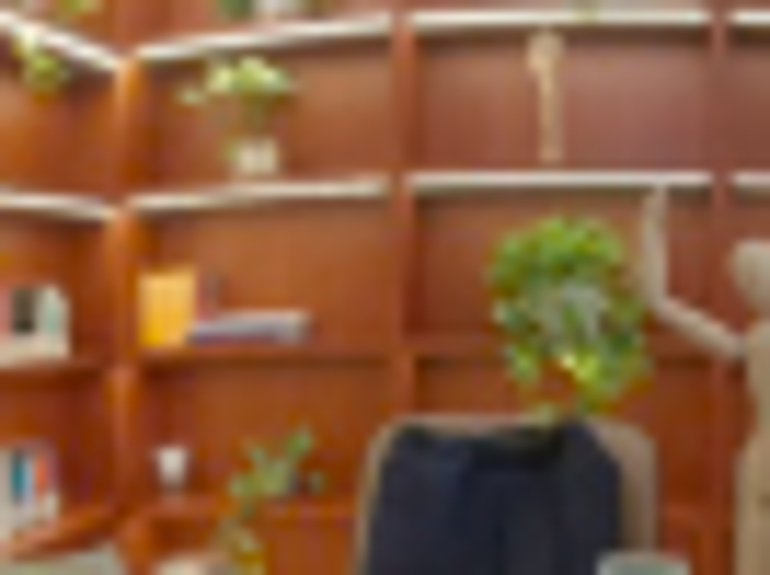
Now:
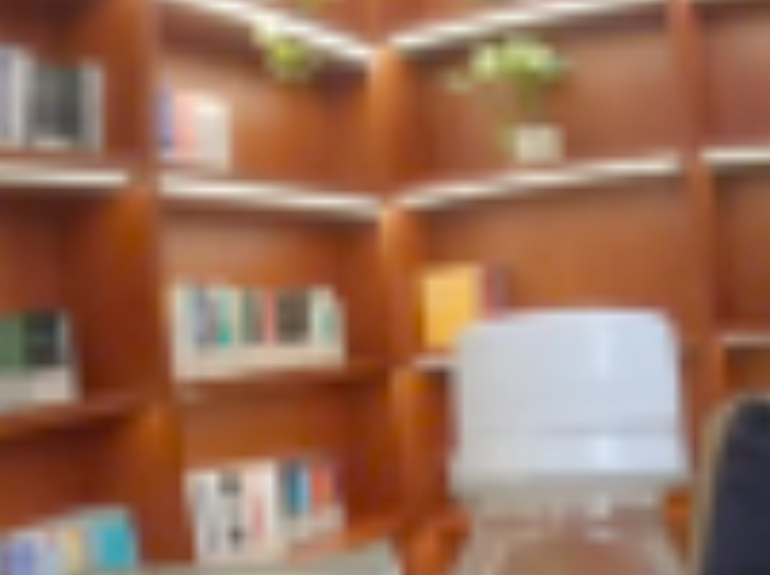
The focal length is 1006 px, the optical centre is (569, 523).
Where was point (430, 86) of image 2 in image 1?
[168, 97]
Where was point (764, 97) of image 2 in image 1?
[472, 128]
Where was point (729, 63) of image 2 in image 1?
[443, 93]
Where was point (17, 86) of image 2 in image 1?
out of view
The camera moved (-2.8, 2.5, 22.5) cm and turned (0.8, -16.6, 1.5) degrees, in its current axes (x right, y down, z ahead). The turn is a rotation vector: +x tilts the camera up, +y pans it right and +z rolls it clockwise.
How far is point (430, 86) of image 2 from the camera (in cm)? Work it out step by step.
In image 1: (168, 97)
Lens distortion: too large to triangulate
Depth ≈ 258.0 cm
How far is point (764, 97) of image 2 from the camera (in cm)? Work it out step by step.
In image 1: (472, 128)
Lens distortion: too large to triangulate
Depth ≈ 226.5 cm
